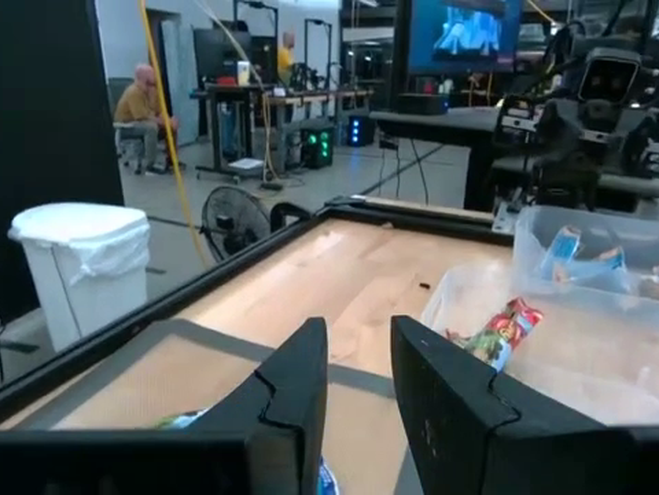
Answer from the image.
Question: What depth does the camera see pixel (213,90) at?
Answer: 14.0 feet

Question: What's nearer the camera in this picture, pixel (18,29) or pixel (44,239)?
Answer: pixel (44,239)

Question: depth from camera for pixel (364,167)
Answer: 15.7 feet

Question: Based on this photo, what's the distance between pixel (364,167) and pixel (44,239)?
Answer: 12.0 feet

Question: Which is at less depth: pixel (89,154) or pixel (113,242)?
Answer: pixel (113,242)

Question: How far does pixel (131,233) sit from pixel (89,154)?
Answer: 2.8 feet

